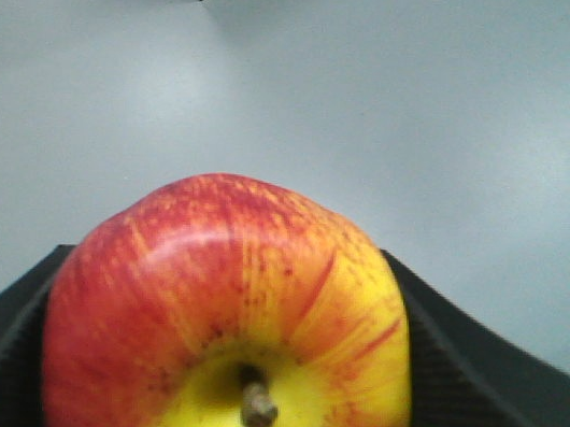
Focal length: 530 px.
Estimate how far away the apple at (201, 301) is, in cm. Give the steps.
Actual span ≈ 6.5 cm
Opposite edges: (50, 301), (402, 301)
Span in pixels = 402 - 50 = 352 px
Depth = focal length · actual span / span in pixels = 530 · 6.5 / 352 = 9.8 cm
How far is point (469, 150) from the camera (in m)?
1.239
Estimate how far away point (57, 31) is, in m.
1.600
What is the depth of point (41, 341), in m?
0.095
